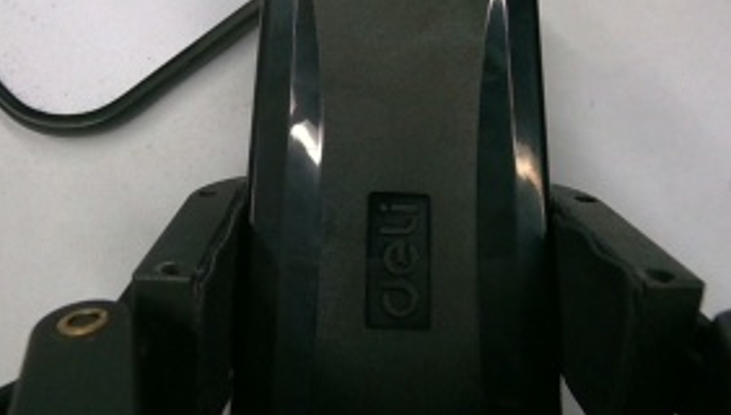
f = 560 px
- Is the black eraser block at (400, 177) out past 1.5 in from the camera? (Y/N)
= Y
- How far does the point at (47, 9) lie from the point of view of this shot? [inches] Round it. Leave out the unit.
= 5
- Need depth of the point at (112, 105) from the camera. [inches] Round it. Leave out the unit.
= 4
- Which is nearer in depth, the point at (496, 413) or the point at (94, 291)?
= point at (496, 413)
- Kindly provide the distance between the point at (496, 413) and the point at (112, 105). [inches] Round it. Leave out the unit.
= 4
- Estimate the real-world distance between the point at (330, 341) and the black eraser block at (400, 177). [inches] Round it. Leave out the unit.
= 1
- i need the depth for the point at (330, 341)
[inches] Round it. Leave out the unit.
= 3
